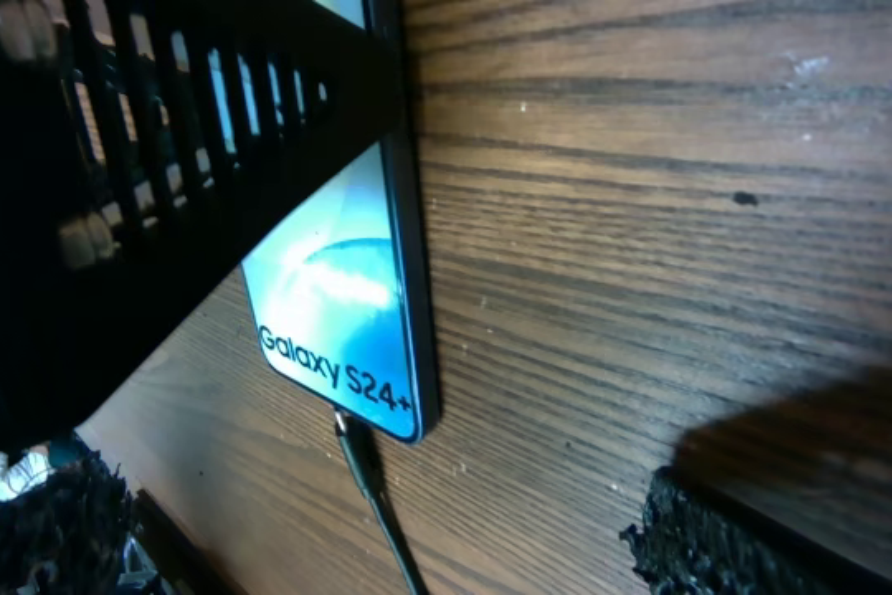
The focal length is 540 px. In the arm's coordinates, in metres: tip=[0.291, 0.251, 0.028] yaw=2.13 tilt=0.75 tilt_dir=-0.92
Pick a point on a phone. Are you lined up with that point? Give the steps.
Phone: at (336, 275)
Going straight down, the gripper lands at: (512, 387)
Offset right in the image ≈ -0.049 m
Offset up in the image ≈ 0.014 m
Image right, in the arm's axes = (cos(yaw), sin(yaw)) = (cos(2.13), sin(2.13)) = (-0.531, 0.848)
Image up, in the arm's axes = (-sin(yaw), cos(yaw)) = (-0.848, -0.531)
Move = offset right × image right + offset up × image up = -0.049 × (-0.531, 0.848) + 0.014 × (-0.848, -0.531) = (0.014, -0.049) m
Goal = tip + move = (0.291, 0.251) + (0.014, -0.049) = (0.305, 0.202) m
Distance to move = √(0.014² + (-0.049)²) = 0.051 m
Lined up (within 0.02 m)? 0.051 ≥ 0.02, so no
